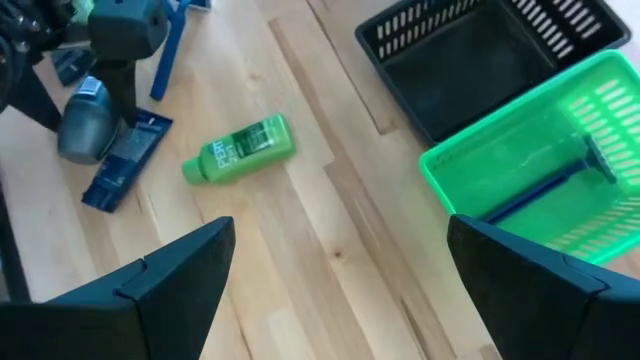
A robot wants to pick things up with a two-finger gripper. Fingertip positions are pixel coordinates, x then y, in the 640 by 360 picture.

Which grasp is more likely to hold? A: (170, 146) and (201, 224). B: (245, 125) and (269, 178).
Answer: B

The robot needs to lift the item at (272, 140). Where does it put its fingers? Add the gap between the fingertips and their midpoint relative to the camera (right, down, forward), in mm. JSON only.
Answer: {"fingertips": [[231, 130], [252, 186]], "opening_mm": 56, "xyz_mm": [-69, -19, 294]}

